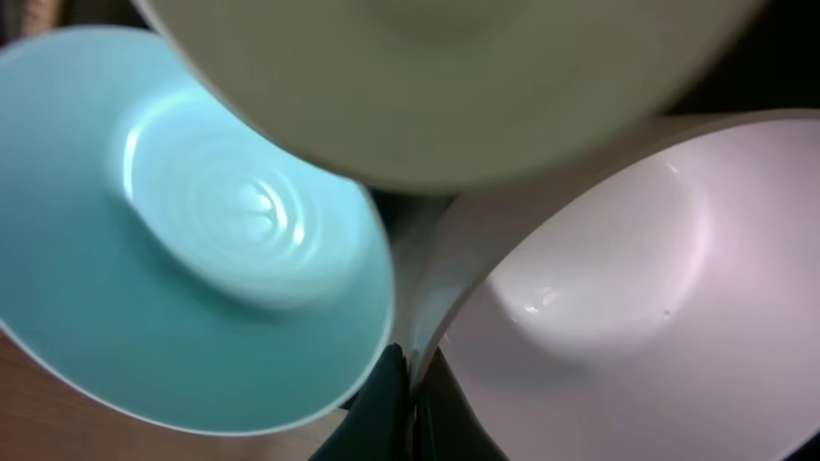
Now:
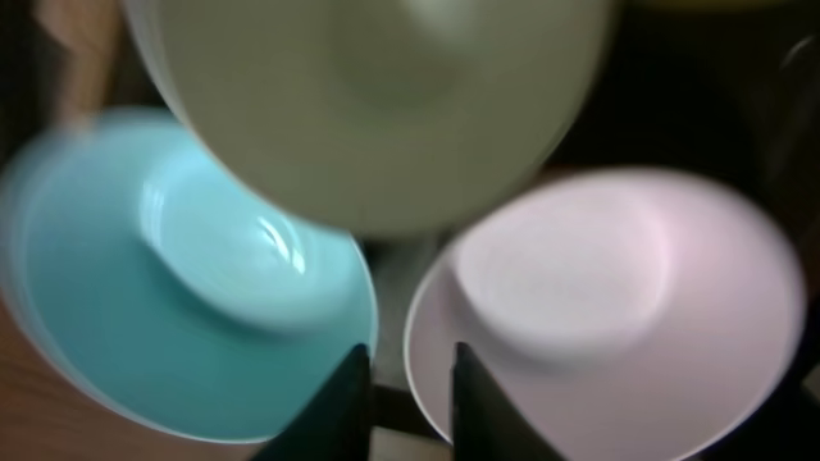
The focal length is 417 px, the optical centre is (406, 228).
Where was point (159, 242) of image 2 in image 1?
[138, 200]
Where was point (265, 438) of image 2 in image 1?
[259, 432]
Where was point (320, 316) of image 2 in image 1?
[326, 292]
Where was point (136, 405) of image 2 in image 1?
[107, 390]
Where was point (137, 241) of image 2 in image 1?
[112, 193]
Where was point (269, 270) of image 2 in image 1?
[267, 237]
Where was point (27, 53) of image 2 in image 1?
out of view
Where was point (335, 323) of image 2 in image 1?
[342, 300]
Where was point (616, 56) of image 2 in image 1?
out of view
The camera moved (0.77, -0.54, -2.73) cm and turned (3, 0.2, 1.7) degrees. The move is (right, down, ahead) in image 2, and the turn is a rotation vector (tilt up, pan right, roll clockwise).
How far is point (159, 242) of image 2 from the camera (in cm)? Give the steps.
Match in image 1: (138, 200)
Lens distortion: small
Without the rotation = (138, 200) rotated by (-3, -0.2, -1.7) degrees = (136, 230)
Disparity in x = 136 - 159 = -23 px
Pixels from centre = 136 - 406 = -270 px
Depth = (focal length × move right - pixels from centre × move ahead) / disparity = (417 × 0.77 - (-270) × (-2.73)) / (-23) = (321.09 - 737.1) / (-23) = -416.01 / (-23) = 18.1 cm
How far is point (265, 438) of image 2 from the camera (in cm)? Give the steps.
Match in image 1: (259, 432)
Lens distortion: small
Without the rotation = (259, 432) rotated by (-3, -0.2, -1.7) degrees = (260, 465)
Disparity in y = 465 - 438 = 27 px
Pixels from centre = 465 - 228 = 237 px
Depth = (focal length × move down - pixels from centre × move ahead) / disparity = (417 × (-0.54) - 237 × (-2.73)) / 27 = (-225.18 - (-647.01)) / 27 = 421.83 / 27 = 15.6 cm
